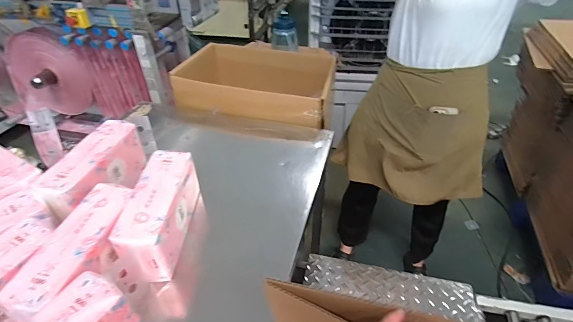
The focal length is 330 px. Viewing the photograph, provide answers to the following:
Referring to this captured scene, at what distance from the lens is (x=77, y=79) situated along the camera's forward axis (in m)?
1.768

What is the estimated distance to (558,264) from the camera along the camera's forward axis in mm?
1299

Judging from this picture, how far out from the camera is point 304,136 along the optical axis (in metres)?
1.020

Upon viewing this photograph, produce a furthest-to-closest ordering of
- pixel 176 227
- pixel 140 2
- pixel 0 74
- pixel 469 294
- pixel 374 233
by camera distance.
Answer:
pixel 0 74, pixel 374 233, pixel 140 2, pixel 469 294, pixel 176 227

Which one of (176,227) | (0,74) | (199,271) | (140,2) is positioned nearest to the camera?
(176,227)

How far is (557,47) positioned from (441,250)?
1004 millimetres

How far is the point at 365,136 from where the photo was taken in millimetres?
1008

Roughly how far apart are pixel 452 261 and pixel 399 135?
3.228 ft

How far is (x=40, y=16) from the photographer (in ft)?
4.909

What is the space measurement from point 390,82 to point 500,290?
1188mm

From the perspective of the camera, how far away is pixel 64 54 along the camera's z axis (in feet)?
5.510

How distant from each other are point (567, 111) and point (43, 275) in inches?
66.98

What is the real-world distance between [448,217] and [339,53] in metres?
1.062

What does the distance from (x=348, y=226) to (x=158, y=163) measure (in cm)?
95.0

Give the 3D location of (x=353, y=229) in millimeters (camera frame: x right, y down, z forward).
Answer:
(295, 300, 1435)

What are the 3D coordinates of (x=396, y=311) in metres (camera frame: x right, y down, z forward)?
(0.130, 0.178, 0.385)

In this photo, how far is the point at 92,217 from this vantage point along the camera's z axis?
608 mm

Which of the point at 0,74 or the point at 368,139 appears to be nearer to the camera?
the point at 368,139

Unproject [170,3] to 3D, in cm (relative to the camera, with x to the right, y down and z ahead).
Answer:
(-48.0, -65.2, 134.9)

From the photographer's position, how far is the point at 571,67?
1.242 meters

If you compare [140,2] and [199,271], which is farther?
[140,2]

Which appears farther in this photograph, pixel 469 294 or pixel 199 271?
pixel 469 294

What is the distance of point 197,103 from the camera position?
1111mm
